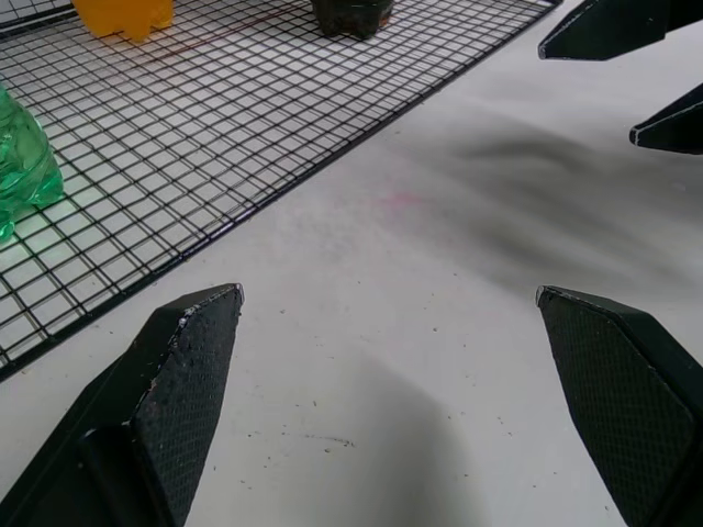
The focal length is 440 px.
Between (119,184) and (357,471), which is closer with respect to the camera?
(357,471)

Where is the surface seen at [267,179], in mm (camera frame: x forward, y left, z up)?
(201, 38, 40)

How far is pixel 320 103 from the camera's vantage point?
243 millimetres

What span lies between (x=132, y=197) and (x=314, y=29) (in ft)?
0.65

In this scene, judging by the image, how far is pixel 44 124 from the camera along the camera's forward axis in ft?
0.76

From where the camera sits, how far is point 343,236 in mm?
177

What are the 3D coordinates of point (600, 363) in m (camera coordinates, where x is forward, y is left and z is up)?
(0.078, -0.045, -0.018)

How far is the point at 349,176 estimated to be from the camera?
202 mm

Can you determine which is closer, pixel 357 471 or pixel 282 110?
pixel 357 471

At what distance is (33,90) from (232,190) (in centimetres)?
16.4

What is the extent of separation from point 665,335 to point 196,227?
162 millimetres

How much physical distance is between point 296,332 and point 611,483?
0.320ft

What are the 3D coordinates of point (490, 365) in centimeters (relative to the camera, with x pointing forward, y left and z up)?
(13.8, -4.5, -3.2)

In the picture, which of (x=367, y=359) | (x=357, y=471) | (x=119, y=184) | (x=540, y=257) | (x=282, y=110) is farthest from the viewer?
(x=282, y=110)

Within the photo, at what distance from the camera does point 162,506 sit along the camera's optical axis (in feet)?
0.21

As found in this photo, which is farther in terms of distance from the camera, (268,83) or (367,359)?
(268,83)

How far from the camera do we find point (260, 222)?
0.596ft

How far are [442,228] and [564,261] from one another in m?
0.05

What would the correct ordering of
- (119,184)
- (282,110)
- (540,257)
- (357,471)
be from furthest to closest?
(282,110), (119,184), (540,257), (357,471)

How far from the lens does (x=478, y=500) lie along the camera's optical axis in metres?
0.11

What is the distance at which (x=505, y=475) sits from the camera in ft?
0.38

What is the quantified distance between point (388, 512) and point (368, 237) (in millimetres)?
100

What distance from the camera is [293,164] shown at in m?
0.21
